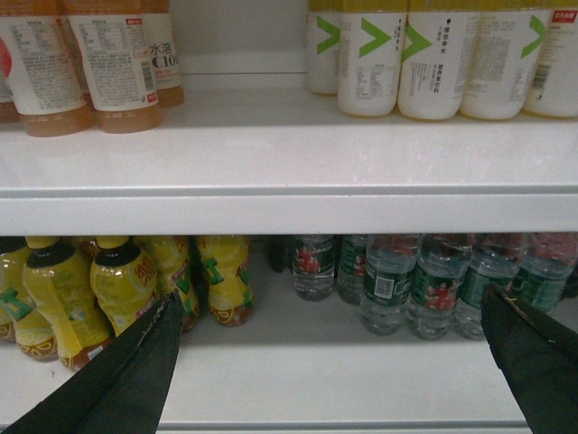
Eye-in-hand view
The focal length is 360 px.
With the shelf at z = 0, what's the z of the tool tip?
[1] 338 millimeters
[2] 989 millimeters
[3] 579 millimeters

[1]

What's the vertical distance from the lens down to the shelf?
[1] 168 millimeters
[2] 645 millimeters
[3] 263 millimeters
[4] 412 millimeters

[4]

